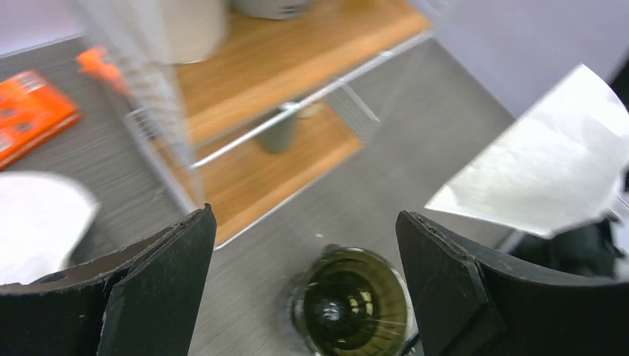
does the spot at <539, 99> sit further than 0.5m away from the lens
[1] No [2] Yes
[2]
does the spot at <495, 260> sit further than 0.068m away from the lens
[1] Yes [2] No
[1]
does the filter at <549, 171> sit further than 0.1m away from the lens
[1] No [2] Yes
[2]
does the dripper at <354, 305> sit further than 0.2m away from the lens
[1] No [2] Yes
[2]
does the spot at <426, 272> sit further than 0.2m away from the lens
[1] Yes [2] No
[2]
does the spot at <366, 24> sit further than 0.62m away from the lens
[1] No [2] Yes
[1]
